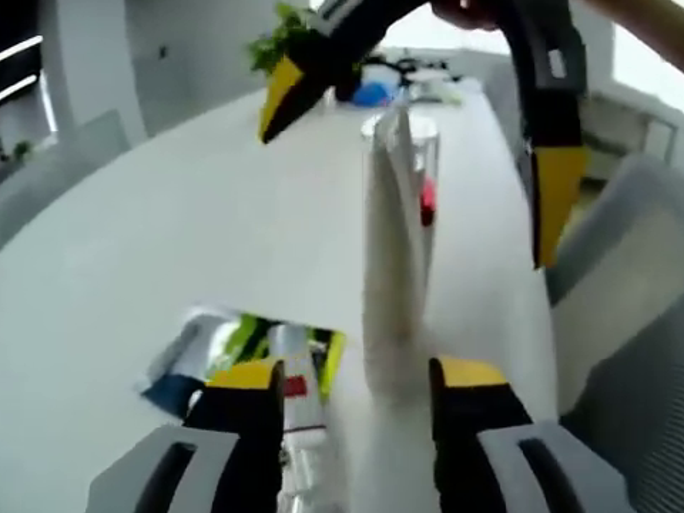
- How far away does the spot at pixel 405,436 sit from the point where this was shot? Reply in plain English.
- 0.172 m from the camera.
- Let me know the depth of the white tabletop at 147,237. Reply in plain English.
- I'd say 0.382 m.
- Next, the distance between the white tabletop at 147,237 and the spot at pixel 449,29. Reply in plain English.
- Looks like 2.200 m.
- Camera-to-spot at pixel 406,57 range? Reply in plain English.
- It's about 1.344 m away.
